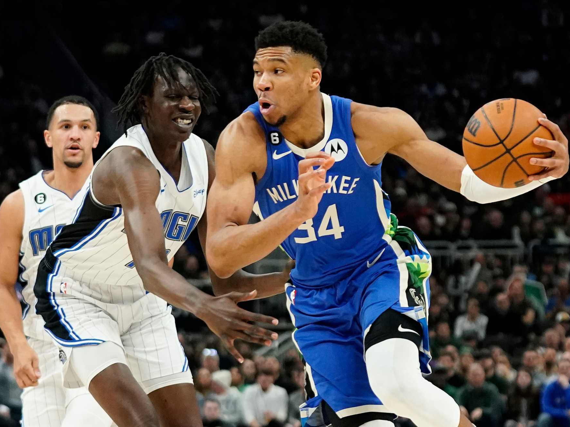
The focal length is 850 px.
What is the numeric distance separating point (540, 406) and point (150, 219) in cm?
763

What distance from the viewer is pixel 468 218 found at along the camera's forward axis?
1436 centimetres

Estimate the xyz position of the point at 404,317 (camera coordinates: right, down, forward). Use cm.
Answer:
(56, 49, 394)

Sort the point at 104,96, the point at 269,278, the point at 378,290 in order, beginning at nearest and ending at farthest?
the point at 378,290, the point at 269,278, the point at 104,96

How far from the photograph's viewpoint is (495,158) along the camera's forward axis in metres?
3.85

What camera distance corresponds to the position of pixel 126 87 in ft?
15.6

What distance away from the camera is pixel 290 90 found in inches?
163

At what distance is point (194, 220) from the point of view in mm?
4646

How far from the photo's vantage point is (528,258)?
13.2m

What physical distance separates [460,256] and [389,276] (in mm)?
9042

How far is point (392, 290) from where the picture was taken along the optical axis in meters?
4.03

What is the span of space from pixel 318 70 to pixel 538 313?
8593 millimetres

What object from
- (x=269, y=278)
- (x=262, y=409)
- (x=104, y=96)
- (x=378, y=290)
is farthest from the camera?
(x=104, y=96)

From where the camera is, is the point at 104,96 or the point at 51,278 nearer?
the point at 51,278

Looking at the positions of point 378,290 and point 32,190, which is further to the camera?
point 32,190

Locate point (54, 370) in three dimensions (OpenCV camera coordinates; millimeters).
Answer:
(-1376, 939, 5048)

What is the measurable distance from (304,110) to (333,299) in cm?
95

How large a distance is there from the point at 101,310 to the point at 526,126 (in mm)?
2369

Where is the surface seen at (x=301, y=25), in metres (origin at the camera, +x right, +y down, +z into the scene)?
(0.08, -0.94, 4.23)

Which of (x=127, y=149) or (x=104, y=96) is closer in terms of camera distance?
(x=127, y=149)

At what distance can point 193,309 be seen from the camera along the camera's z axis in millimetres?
3474

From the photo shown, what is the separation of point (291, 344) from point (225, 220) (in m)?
8.38

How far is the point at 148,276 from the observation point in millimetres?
3836
